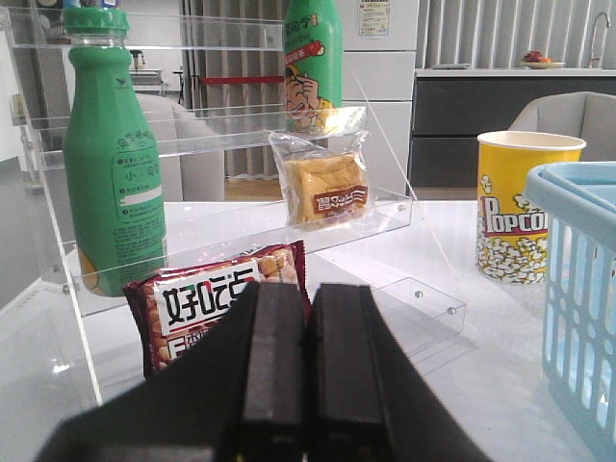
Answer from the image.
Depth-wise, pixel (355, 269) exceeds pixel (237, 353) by 22.3 in.
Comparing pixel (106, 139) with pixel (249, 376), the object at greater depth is pixel (106, 139).
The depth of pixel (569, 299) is 14.1 in.
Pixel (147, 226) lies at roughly 14.1 in from the camera.
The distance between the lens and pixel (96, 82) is 12.9 in.
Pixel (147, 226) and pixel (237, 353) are 11.6 in apart.
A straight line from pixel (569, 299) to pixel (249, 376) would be 13.8 in long.
